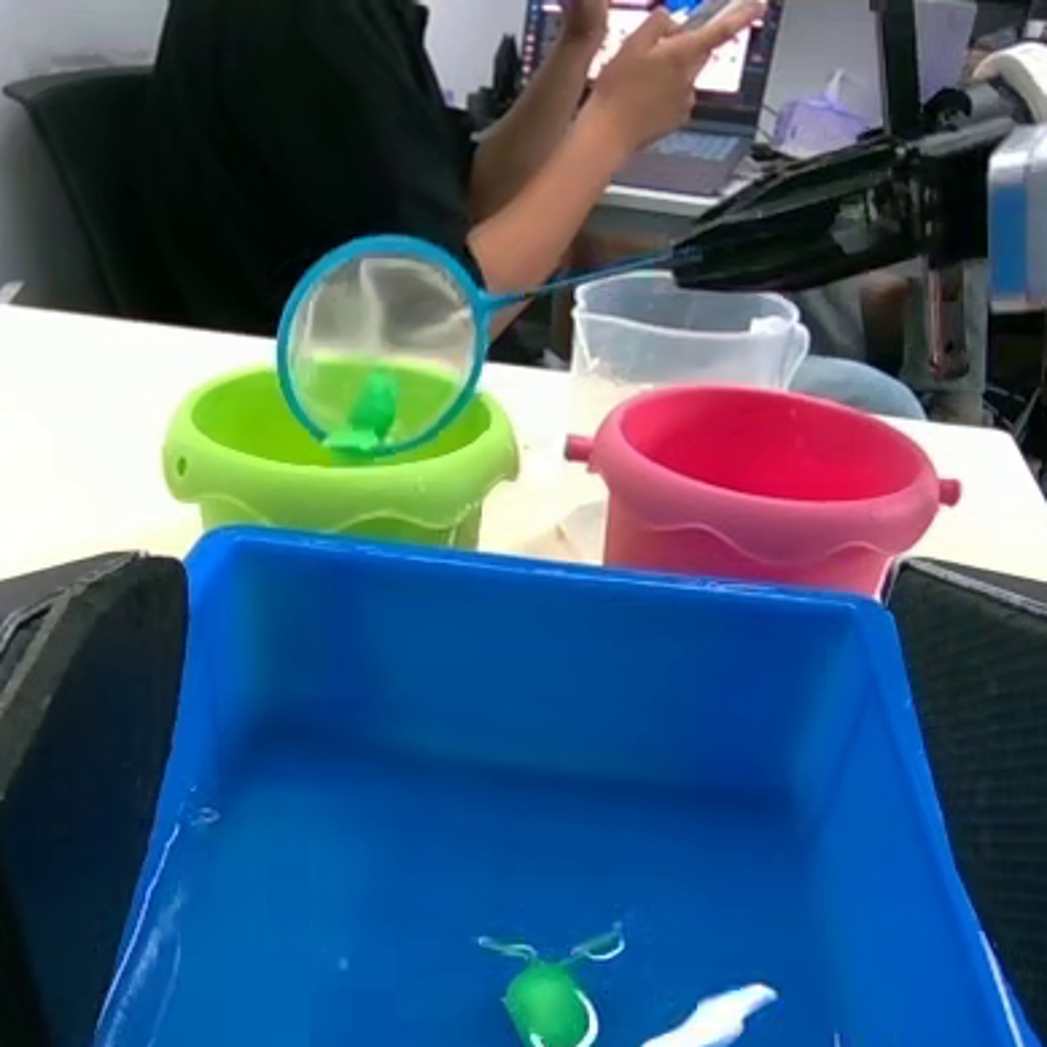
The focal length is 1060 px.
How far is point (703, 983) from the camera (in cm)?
26.0
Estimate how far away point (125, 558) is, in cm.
8.4
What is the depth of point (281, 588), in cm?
31.1
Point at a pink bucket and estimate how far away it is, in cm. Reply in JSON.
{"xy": [682, 445], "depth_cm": 38.2}
